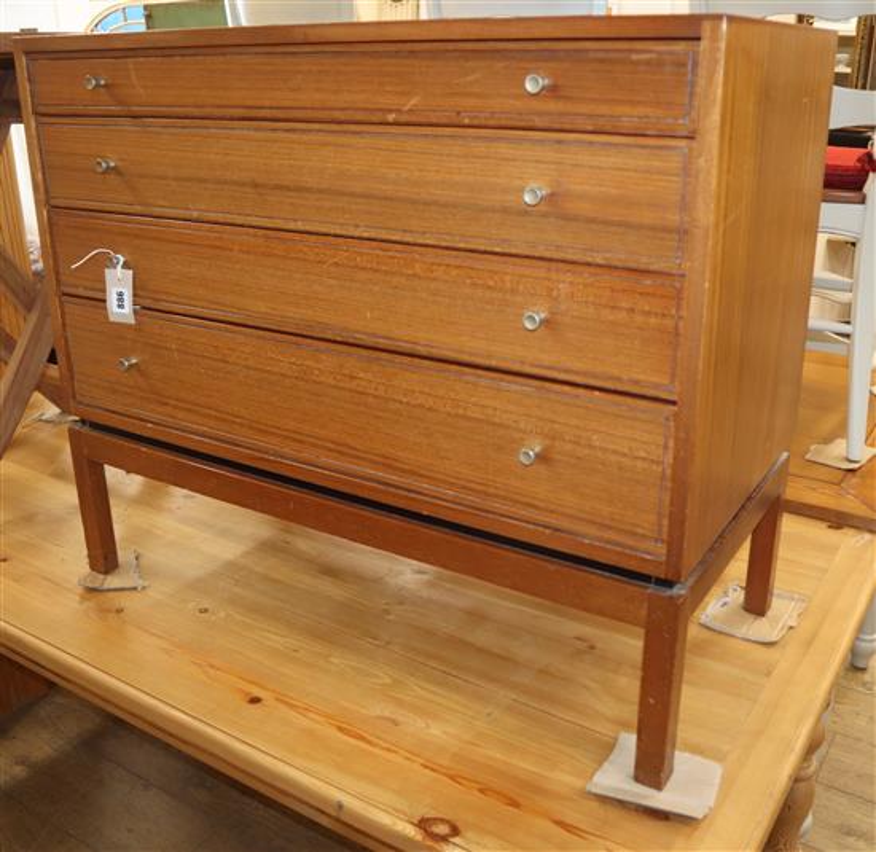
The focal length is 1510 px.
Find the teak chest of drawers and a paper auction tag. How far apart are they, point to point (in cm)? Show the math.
Teak chest of drawers: pixel (449, 292), depth ≈ 160.5 cm
Paper auction tag: pixel (120, 293), depth ≈ 188.1 cm
Gap in the image plane ≈ 41.0 cm
Depth gap = 188.1 - 160.5 = 27.6 cm
Distance = sqrt(gap in the image plane^2 + depth gap^2) = sqrt(41.0^2 + 27.6^2) = 49.4 cm
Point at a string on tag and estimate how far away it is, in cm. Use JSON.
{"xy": [102, 252], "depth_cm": 189.6}
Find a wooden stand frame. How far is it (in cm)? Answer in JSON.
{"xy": [464, 558], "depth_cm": 169.4}
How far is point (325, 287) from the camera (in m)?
1.699
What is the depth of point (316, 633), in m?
2.008
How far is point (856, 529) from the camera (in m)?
2.276
